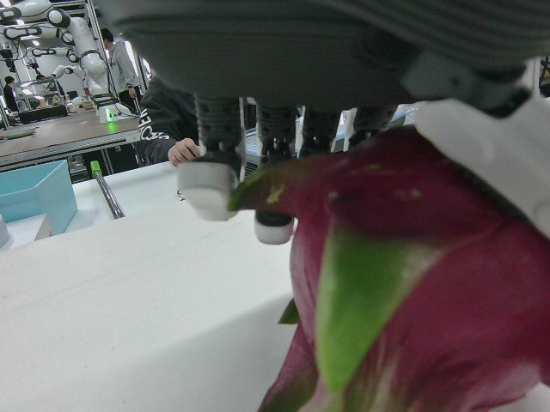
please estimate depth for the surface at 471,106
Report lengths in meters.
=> Maybe 0.076 m.
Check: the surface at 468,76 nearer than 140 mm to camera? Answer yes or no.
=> yes
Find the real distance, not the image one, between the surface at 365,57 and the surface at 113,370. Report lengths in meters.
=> It's about 0.215 m.
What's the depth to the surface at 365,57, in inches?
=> Somewhere near 3.1 in.
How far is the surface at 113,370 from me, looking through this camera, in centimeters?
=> 22.0 cm from the camera.
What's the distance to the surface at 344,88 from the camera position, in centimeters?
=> The camera is 8.7 cm from the surface at 344,88.
